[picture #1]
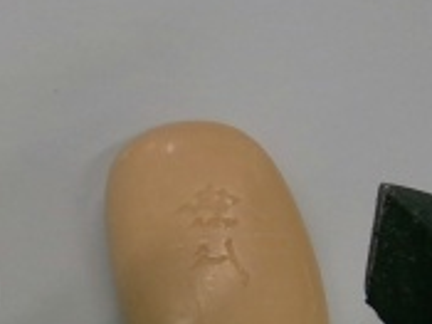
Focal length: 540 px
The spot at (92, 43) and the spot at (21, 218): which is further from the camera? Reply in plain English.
The farther one is the spot at (92, 43).
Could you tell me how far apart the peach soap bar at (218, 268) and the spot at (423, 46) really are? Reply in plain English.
I'd say 14.6 cm.
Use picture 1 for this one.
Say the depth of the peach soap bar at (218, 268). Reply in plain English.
It's roughly 14.1 cm from the lens.
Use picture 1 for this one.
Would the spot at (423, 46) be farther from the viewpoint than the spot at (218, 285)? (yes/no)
Yes.
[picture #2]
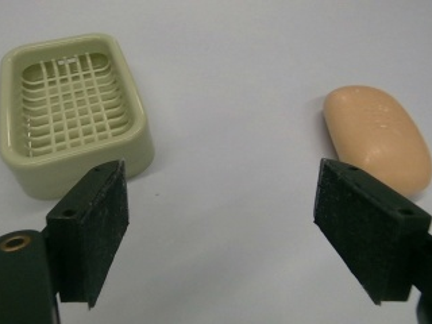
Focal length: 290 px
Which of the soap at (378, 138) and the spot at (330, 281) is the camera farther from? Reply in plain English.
Farther: the soap at (378, 138)
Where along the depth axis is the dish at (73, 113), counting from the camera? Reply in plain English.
It's 19.6 cm away.
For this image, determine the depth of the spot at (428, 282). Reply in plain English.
It's 6.6 cm away.
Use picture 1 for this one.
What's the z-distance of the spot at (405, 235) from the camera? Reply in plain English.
The depth is 9.4 cm.
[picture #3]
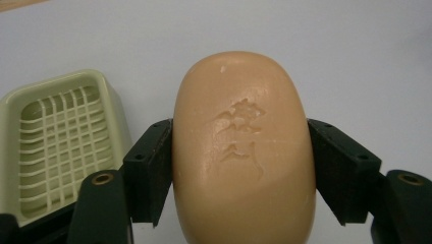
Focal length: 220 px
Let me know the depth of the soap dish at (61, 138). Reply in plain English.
18.0 cm, roughly.
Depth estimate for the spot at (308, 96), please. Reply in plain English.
About 22.1 cm from the camera.
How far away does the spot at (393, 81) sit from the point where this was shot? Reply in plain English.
Looks like 23.1 cm.
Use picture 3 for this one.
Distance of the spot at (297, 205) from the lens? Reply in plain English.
Somewhere near 7.3 cm.
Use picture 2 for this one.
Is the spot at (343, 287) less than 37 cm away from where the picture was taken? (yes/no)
Yes.
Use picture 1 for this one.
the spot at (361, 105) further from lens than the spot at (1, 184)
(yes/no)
Yes.
